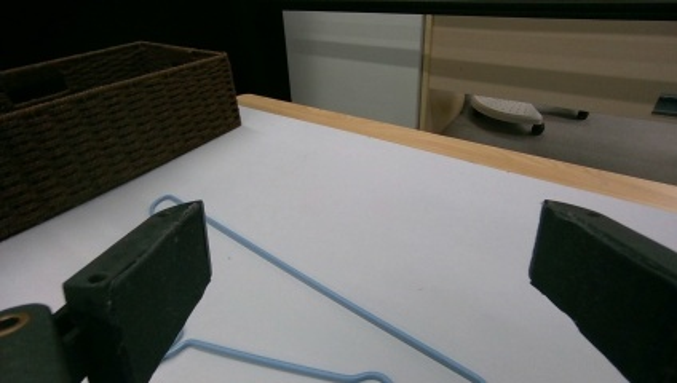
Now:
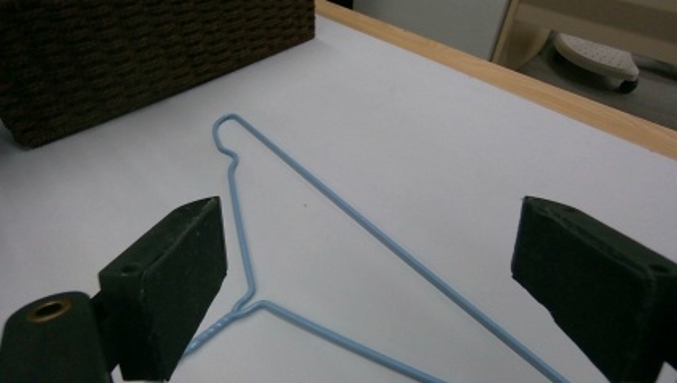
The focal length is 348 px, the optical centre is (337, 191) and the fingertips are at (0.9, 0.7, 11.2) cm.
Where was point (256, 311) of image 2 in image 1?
[184, 350]
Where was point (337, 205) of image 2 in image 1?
[258, 253]
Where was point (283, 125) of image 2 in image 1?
[212, 197]
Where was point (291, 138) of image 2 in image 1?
[219, 206]
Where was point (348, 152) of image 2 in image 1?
[268, 210]
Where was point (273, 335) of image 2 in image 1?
[202, 368]
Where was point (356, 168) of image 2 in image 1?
[275, 222]
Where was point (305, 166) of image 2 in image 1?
[230, 227]
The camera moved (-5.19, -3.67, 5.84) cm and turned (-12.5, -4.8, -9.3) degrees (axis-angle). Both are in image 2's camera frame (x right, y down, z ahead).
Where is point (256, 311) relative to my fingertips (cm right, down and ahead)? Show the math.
Match in image 1: (184, 350)
Lens distortion: small
With the camera's turn undone = (184, 350) rotated by (12.5, 4.8, 9.3) degrees = (210, 241)
Disparity in y = 241 − 311 = -70 px
Pixels from centre = 241 − 191 = 50 px
Depth = (focal length × move down − pixels from centre × move ahead) / disparity = (348 × (-3.67) − 50 × 5.84) / (-70) = (-1277.16 − 292) / (-70) = -1569.16 / (-70) = 22.4 cm
Right of the camera = (x − centre x) × depth / focal length = (256 − 337) × 22.4 / 348 = -5.2 cm
Down from the camera = (y − centre y) × depth / focal length = (311 − 191) × 22.4 / 348 = 7.7 cm
Offset = (right, down, depth) − fingertips = (-5.2, 7.7, 22.4) − (0.9, 0.7, 11.2) = (-6.1, 7.0, 11.2) cm
Would the fingertips close on that exact spot? no
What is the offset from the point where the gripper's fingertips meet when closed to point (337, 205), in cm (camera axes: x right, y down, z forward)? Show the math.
Match in image 1: (258, 253)
Lens distortion: small
With the camera's turn undone = (258, 253) rotated by (12.5, 4.8, 9.3) degrees = (286, 165)
Disparity in x = 286 − 337 = -51 px
Pixels from centre = 286 − 337 = -51 px
Depth = (focal length × move right − pixels from centre × move ahead) / disparity = (348 × (-5.19) − (-51) × 5.84) / (-51) = (-1806.12 − (-297.84)) / (-51) = -1508.28 / (-51) = 29.6 cm
Right of the camera = (x − centre x) × depth / focal length = (337 − 337) × 29.6 / 348 = 0.0 cm
Down from the camera = (y − centre y) × depth / focal length = (205 − 191) × 29.6 / 348 = 1.2 cm
Offset = (right, down, depth) − fingertips = (0.0, 1.2, 29.6) − (0.9, 0.7, 11.2) = (-0.9, 0.5, 18.4) cm
Would the fingertips close on that exact spot? no
